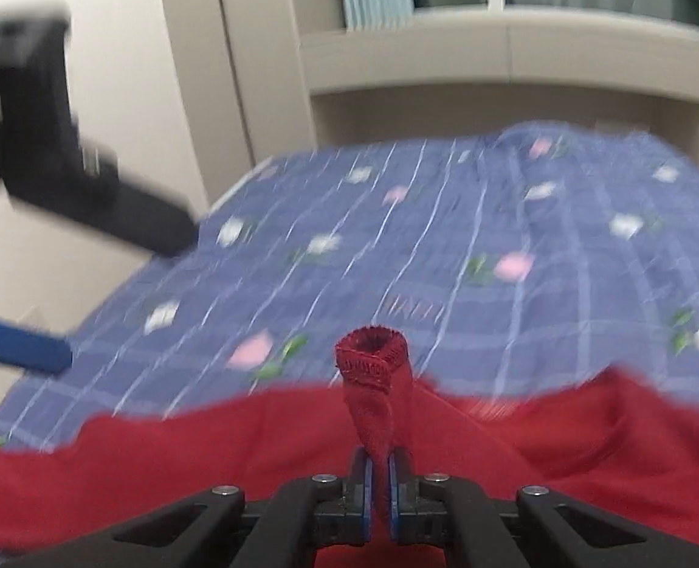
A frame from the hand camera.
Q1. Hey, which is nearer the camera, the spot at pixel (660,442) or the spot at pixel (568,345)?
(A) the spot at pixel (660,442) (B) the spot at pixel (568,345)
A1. A

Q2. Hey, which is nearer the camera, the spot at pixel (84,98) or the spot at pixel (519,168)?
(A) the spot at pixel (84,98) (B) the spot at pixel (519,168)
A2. B

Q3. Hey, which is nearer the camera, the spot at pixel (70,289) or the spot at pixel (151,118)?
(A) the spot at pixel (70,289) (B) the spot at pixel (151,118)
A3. A

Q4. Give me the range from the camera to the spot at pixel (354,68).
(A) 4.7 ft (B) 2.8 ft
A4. A

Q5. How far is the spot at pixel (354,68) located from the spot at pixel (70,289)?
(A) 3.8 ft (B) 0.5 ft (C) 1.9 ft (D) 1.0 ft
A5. A

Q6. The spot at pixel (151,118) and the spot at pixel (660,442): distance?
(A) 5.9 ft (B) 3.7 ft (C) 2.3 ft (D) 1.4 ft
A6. A

